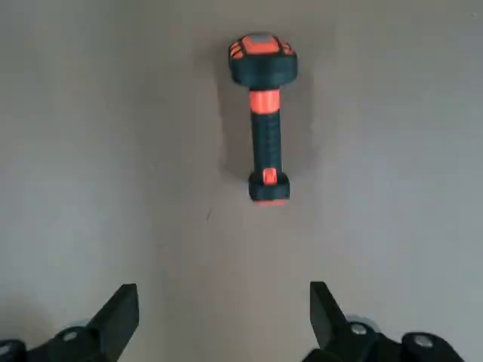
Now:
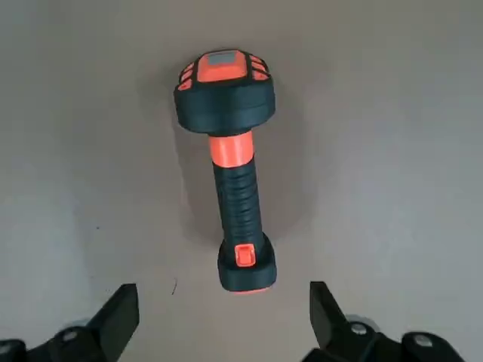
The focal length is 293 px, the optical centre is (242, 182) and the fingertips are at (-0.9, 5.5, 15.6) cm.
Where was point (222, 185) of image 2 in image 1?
[256, 127]
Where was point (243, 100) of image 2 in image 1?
[276, 67]
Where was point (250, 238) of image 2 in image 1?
[274, 165]
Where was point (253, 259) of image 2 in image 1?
[275, 179]
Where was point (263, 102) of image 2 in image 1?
[290, 69]
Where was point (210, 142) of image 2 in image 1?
[251, 94]
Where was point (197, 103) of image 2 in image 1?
[246, 67]
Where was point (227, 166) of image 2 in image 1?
[261, 113]
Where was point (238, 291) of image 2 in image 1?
[262, 201]
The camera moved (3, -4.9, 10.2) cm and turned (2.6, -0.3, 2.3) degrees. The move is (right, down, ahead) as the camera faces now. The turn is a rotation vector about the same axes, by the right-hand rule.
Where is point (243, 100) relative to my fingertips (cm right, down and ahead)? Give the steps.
Match in image 1: (276, 67)
Lens distortion: small
With the camera's turn undone = (276, 67) rotated by (-2.6, 0.3, -2.3) degrees = (273, 81)
Shift in x = 273 - 243 = 30 px
Pixels from centre = 273 - 242 = 31 px
Depth = (focal length * move right - pixels from centre * move ahead) / shift = (293 * 3 - 31 * 10.2) / 30 = (879 - 316.2) / 30 = 562.8 / 30 = 18.8 cm
Right of the camera = (x - centre x) * depth / focal length = (243 - 242) * 18.8 / 293 = 0.1 cm
Down from the camera = (y - centre y) * depth / focal length = (100 - 182) * 18.8 / 293 = -5.3 cm
Offset = (right, down, depth) - fingertips = (0.1, -5.3, 18.8) - (-0.9, 5.5, 15.6) = (1.0, -10.8, 3.2) cm
Between the fingers? no
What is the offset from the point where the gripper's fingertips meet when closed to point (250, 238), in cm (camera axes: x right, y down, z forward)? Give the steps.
Match in image 1: (274, 165)
Lens distortion: small
With the camera's turn undone = (274, 165) rotated by (-2.6, 0.3, -2.3) degrees = (275, 177)
Shift in y = 177 - 238 = -61 px
Pixels from centre = 177 - 182 = -5 px
Depth = (focal length * move down - pixels from centre * move ahead) / shift = (293 * (-4.9) - (-5) * 10.2) / (-61) = (-1435.7 - (-51)) / (-61) = -1384.7 / (-61) = 22.7 cm
Right of the camera = (x - centre x) * depth / focal length = (250 - 242) * 22.7 / 293 = 0.6 cm
Down from the camera = (y - centre y) * depth / focal length = (238 - 182) * 22.7 / 293 = 4.3 cm
Offset = (right, down, depth) - fingertips = (0.6, 4.3, 22.7) - (-0.9, 5.5, 15.6) = (1.5, -1.2, 7.1) cm
Between the fingers? no
